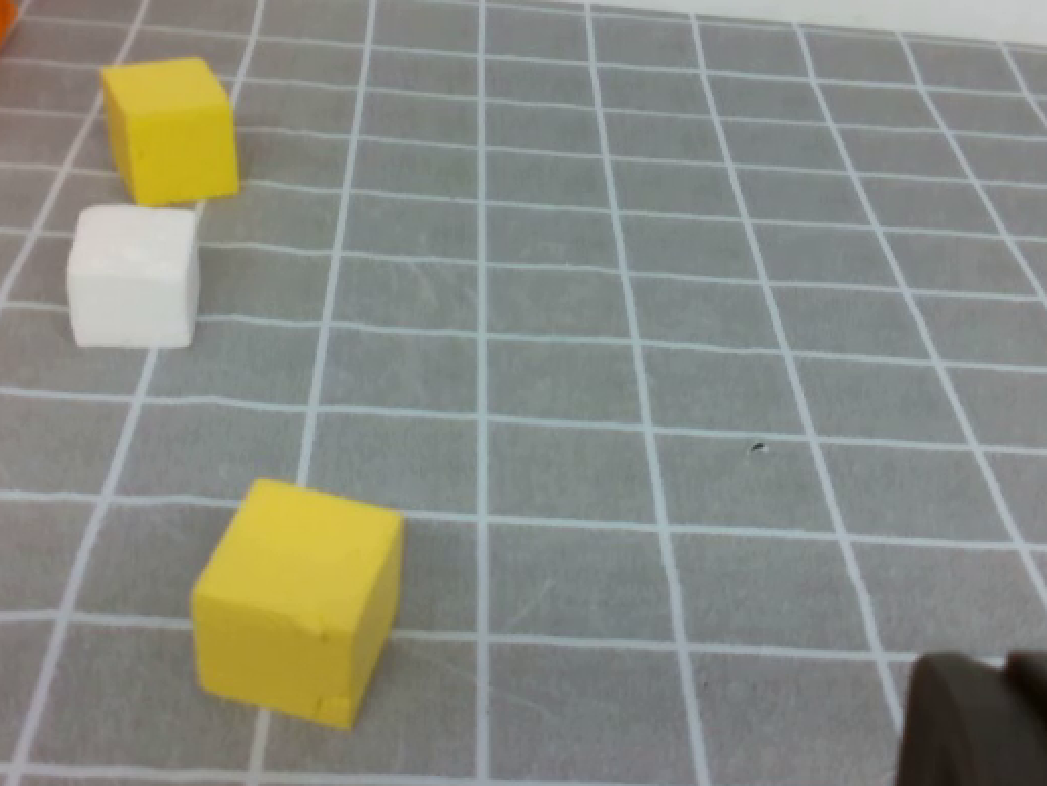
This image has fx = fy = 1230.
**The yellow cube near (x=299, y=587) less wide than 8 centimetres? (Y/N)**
Y.

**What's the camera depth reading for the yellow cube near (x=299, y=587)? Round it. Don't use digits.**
Twenty-five centimetres.

